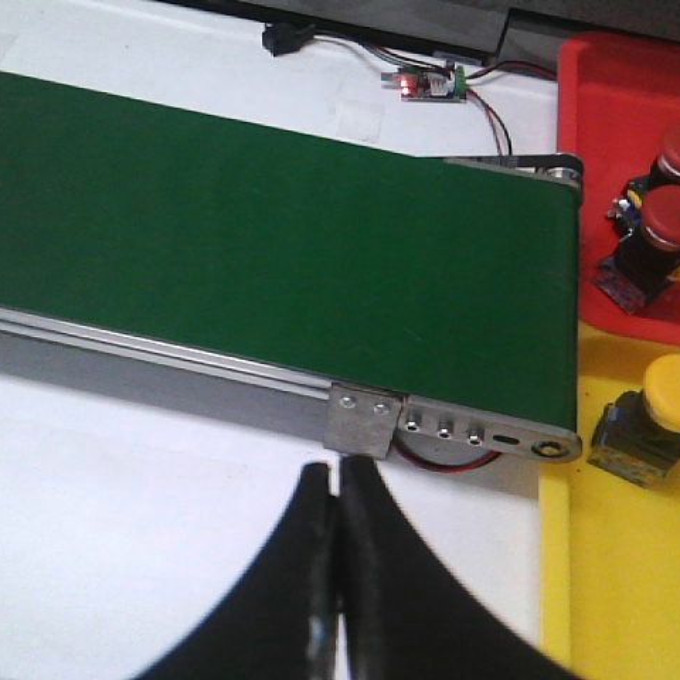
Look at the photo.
the yellow tray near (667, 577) separation from fingertips ... 11.4 inches
